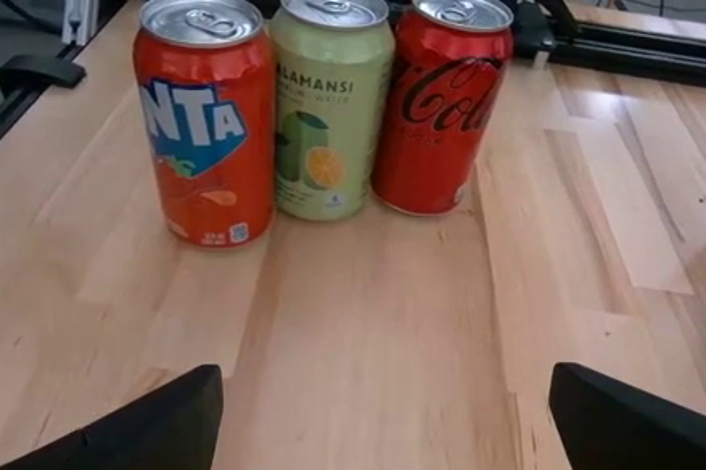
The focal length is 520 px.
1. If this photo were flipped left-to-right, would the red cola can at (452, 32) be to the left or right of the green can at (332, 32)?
Left
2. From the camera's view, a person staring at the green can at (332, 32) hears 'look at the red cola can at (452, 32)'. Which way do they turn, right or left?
Right
